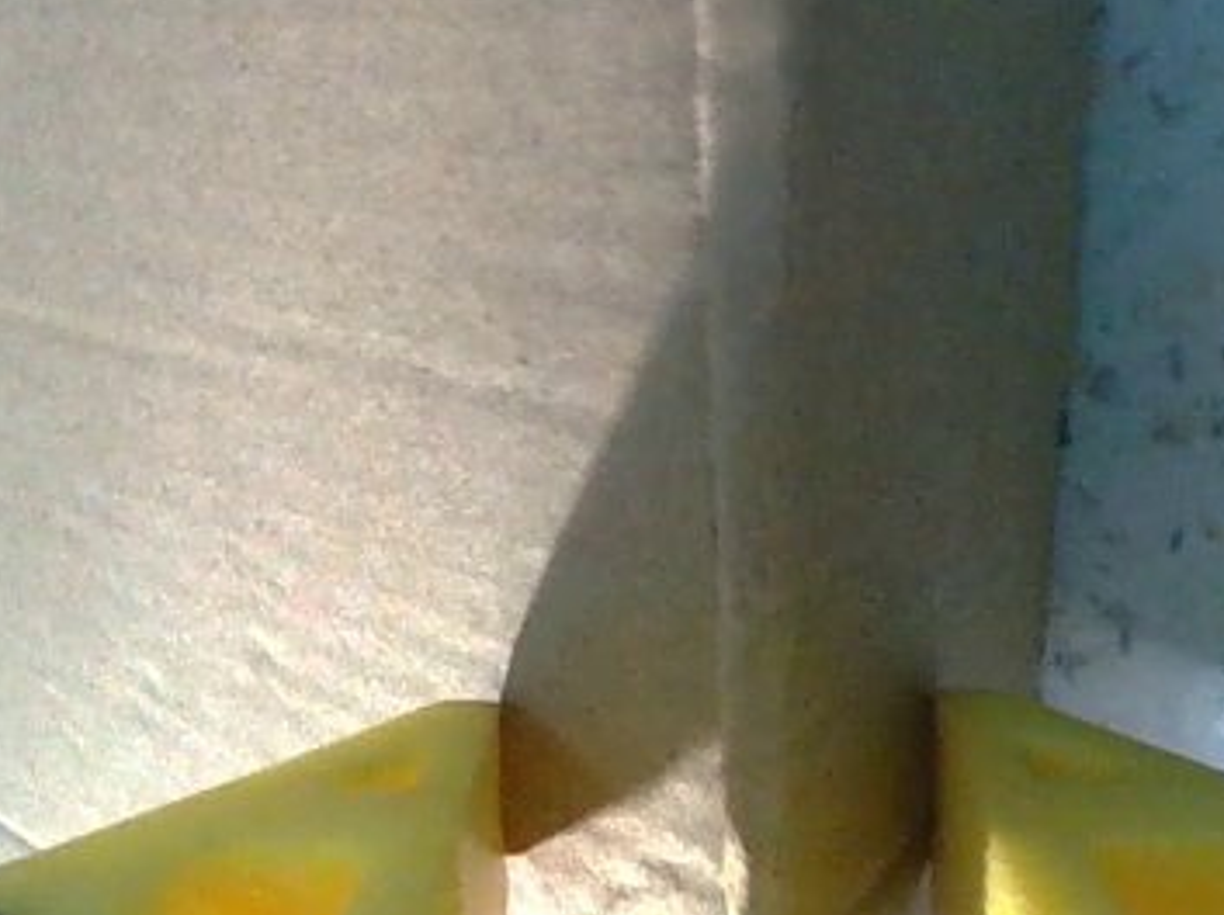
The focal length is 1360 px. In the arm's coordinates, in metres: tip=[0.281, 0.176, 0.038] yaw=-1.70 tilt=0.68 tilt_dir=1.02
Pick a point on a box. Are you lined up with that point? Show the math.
Box: at (341, 154)
Where the gripper would land if lowered straight down: (718, 767)
Error right in the image ~ -0.023 m
Error up in the image ~ 0.041 m
Image right, in the arm's axes = (cos(yaw), sin(yaw)) = (cos(-1.70), sin(-1.70)) = (-0.129, -0.992)
Image up, in the arm's axes = (-sin(yaw), cos(yaw)) = (0.992, -0.129)
Move = error right * image right + error up * image up = -0.023 * (-0.129, -0.992) + 0.041 * (0.992, -0.129) = (0.044, 0.018) m
New position = tip + move = (0.281, 0.176) + (0.044, 0.018) = (0.325, 0.194) m
Distance to move = sqrt(0.044**2 + 0.018**2) = 0.048 m
Lined up (within 0.02 m)? 0.048 >= 0.02, so no
